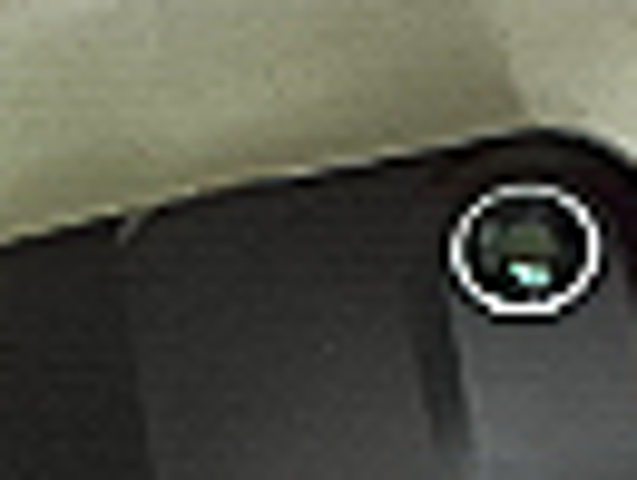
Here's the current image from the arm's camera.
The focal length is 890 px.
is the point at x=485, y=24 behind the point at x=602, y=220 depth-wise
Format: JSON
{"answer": true}
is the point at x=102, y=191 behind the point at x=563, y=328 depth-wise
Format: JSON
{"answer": true}
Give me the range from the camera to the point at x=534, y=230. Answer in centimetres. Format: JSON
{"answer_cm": 37.2}
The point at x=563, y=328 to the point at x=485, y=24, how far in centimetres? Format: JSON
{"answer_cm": 35.6}
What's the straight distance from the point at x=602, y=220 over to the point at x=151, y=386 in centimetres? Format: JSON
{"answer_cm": 19.8}
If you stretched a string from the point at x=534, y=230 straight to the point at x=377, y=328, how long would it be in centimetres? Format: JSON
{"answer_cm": 7.2}
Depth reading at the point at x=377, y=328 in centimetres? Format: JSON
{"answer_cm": 38.6}
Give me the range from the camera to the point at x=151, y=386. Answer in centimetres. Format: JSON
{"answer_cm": 39.5}
